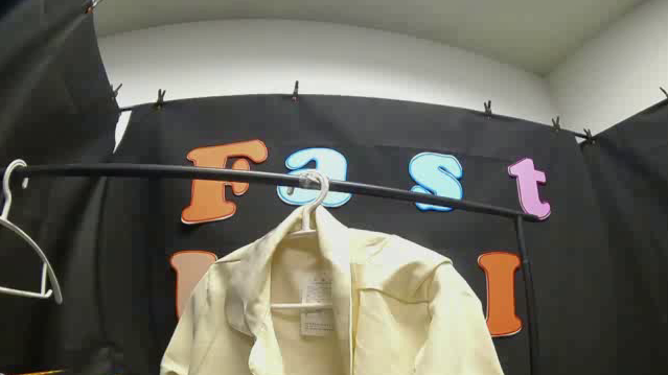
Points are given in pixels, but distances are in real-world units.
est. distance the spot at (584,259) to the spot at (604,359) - 48.7 centimeters.
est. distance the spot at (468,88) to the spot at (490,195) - 150.8 centimeters.
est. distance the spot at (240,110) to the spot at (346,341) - 119.7 centimeters.
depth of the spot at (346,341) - 31.1 centimeters.
